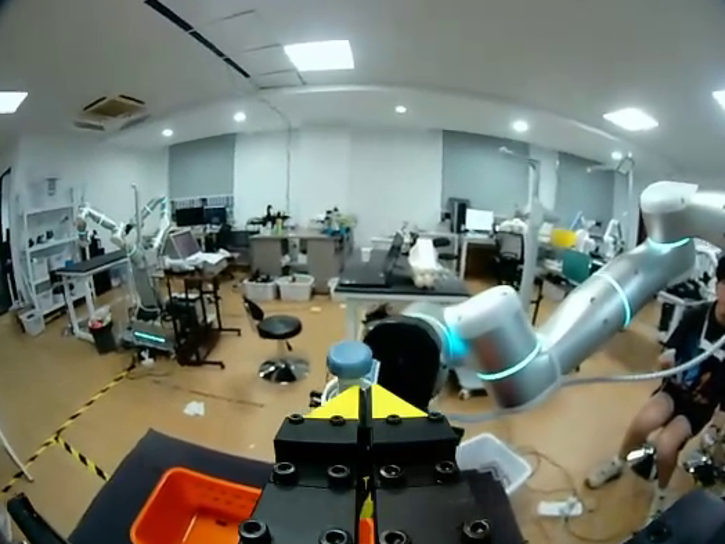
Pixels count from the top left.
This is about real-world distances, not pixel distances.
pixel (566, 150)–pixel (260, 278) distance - 5.68 m
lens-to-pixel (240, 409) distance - 1.54 m
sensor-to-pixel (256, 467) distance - 0.41 m
